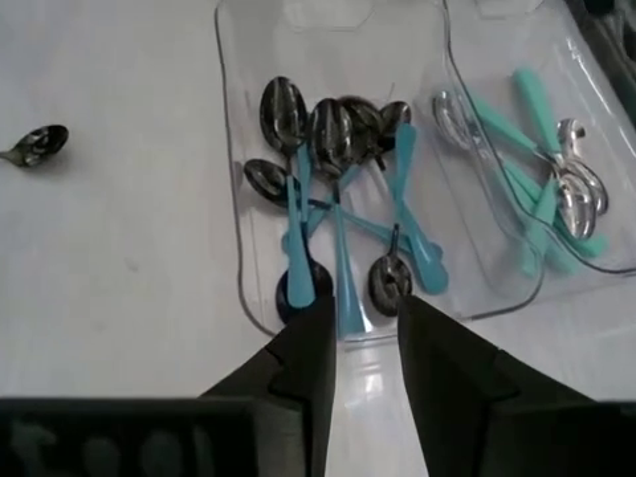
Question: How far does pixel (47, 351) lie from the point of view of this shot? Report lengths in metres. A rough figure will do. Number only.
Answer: 0.30

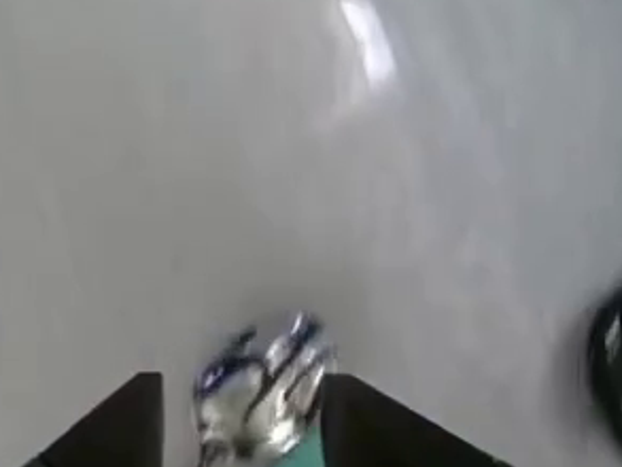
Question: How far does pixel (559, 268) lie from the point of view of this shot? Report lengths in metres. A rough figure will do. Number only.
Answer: 0.26

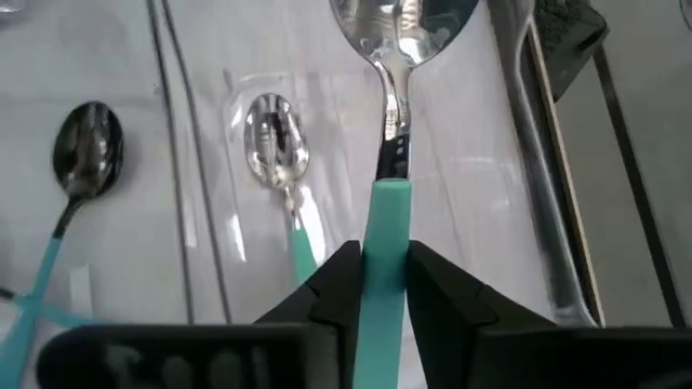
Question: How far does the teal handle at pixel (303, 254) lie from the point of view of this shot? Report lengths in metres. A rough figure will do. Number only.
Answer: 0.23

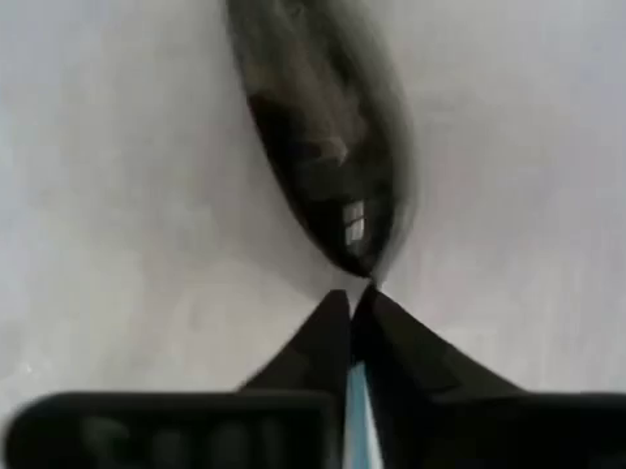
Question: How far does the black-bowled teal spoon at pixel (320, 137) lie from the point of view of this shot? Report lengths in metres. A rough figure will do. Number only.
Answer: 0.09

